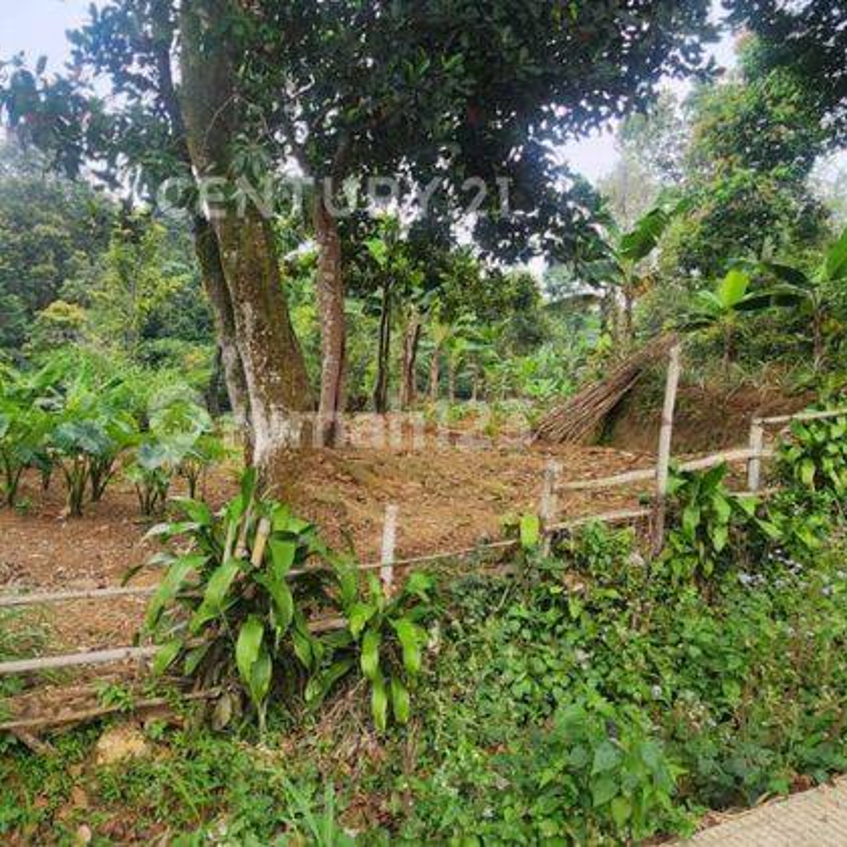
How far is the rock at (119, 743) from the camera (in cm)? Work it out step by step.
Edges: (94, 757), (151, 746)
Physical size: about 23.0 cm
Apparent size = sqrt((151 - 94)^2 + (757 - 746)^2) = 58 px
Focal length: about 660 px
Depth = focal length * physical size / apparent size = 660 * 23.0 / 58 = 261.7 cm
